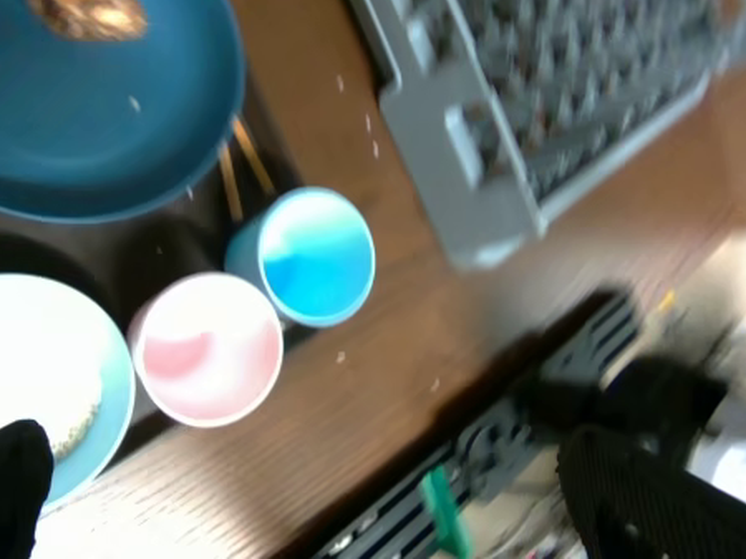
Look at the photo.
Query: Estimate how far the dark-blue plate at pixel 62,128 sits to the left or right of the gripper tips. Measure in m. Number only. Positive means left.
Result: 0.149
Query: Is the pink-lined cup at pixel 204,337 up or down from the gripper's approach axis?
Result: down
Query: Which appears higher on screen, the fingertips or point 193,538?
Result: The fingertips.
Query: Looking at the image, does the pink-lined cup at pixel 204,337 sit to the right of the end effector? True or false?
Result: False.
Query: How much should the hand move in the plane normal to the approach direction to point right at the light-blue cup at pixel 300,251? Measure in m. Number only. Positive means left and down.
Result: 0.006, 0.077
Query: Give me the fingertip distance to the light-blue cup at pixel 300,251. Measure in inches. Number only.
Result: 10.3
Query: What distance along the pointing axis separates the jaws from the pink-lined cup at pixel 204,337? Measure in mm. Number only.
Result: 206
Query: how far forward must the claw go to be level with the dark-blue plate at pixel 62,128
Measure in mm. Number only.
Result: 253
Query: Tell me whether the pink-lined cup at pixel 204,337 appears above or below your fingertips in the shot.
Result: Above.
